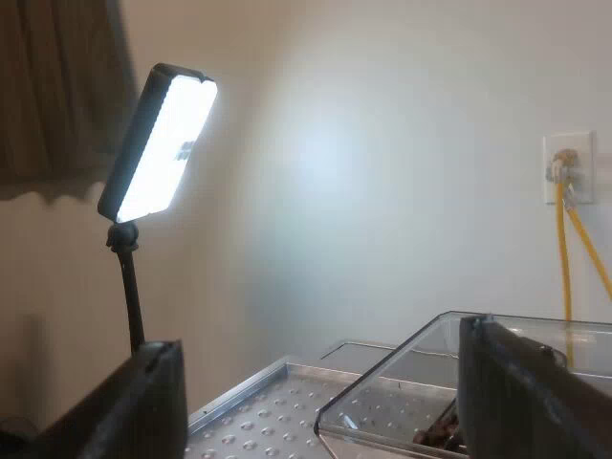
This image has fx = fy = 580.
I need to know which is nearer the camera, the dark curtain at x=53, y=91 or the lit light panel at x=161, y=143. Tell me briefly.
Looks like the lit light panel.
